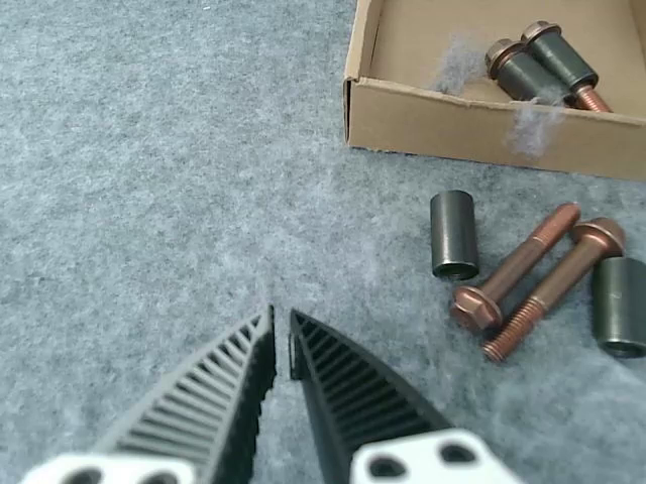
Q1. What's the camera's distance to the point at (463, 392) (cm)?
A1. Close to 17.0 cm.

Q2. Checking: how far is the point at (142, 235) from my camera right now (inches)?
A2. Roughly 8.1 in.

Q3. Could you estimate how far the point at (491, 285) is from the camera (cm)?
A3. 17.5 cm, roughly.

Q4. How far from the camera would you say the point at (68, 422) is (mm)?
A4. The camera is 173 mm from the point at (68, 422).

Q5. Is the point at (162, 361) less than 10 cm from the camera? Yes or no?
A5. No

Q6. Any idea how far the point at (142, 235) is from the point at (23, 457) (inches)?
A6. Best guess: 3.8 in.

